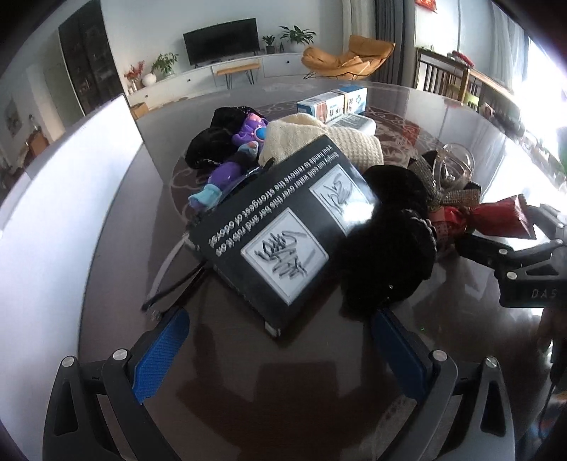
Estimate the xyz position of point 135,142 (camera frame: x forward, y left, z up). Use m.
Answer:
(0.256, 0.217, 0.159)

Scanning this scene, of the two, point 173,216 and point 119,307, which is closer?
point 119,307

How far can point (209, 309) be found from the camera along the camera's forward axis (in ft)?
0.407

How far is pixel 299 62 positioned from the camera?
201.0 centimetres

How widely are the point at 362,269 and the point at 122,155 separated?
0.305 meters

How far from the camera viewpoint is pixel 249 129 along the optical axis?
7.23 inches

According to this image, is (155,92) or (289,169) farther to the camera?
(155,92)

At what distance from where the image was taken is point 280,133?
0.145m

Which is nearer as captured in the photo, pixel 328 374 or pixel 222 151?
pixel 328 374

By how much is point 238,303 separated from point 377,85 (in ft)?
1.990

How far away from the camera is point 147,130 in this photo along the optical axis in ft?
1.113

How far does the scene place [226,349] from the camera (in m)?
0.110

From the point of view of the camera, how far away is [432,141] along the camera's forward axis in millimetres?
228

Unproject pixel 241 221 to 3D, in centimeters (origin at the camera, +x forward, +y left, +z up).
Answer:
(8.9, 1.5, 1.0)

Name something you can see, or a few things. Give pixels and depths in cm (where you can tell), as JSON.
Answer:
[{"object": "dark glass table", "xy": [248, 383]}, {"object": "white panel", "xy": [71, 212]}, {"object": "purple toy", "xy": [240, 159], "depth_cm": 16.6}, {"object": "cream knitted cloth", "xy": [291, 135], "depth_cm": 14.5}]

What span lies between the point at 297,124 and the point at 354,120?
12.5cm

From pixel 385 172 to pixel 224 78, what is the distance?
9.472ft

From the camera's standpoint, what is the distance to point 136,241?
0.533ft
